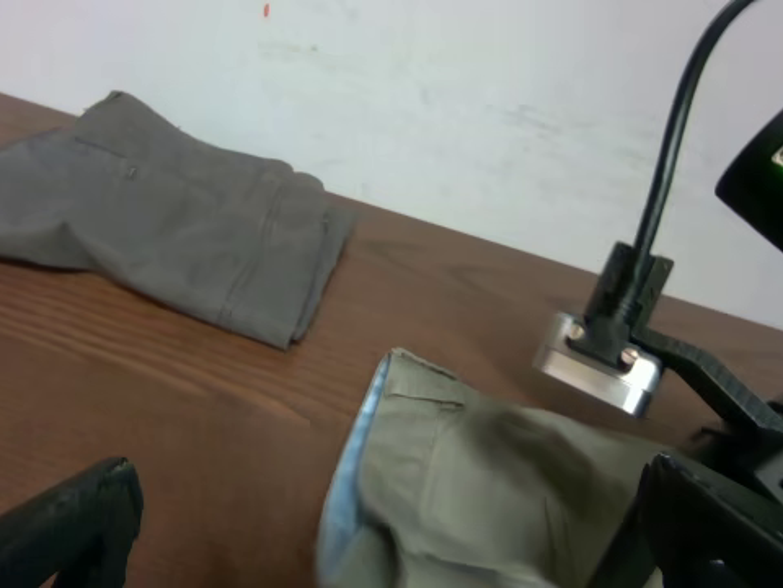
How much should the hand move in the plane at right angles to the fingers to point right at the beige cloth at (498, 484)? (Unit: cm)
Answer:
6.2 centimetres to the right / 16.3 centimetres down
